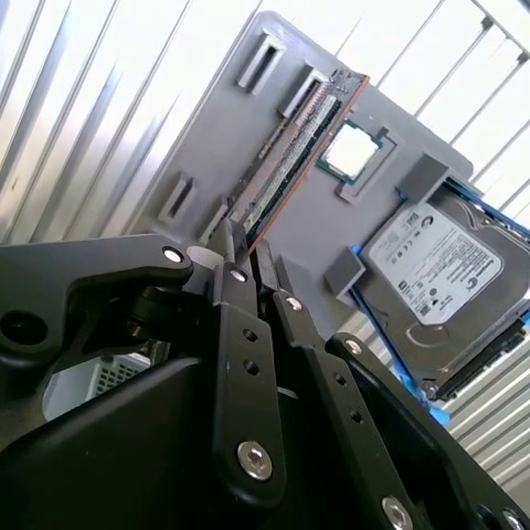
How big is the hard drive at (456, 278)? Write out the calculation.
Physical size ≈ 10.1 cm
Endpoints: (392, 346), (507, 225)
Size in pixels = √((507 − 392)² + (346 − 225)²) = 167 px
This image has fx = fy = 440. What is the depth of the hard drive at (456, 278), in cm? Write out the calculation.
Depth = focal length × physical size ÷ size in pixels = 440 × 10.1 ÷ 167 = 26.6 cm
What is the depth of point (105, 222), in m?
0.352
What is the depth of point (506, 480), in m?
0.553
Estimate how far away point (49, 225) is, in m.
0.352
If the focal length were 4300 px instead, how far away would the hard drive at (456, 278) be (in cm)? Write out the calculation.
Depth = focal length × physical size ÷ size in pixels = 4300 × 10.1 ÷ 167 = 260.1 cm
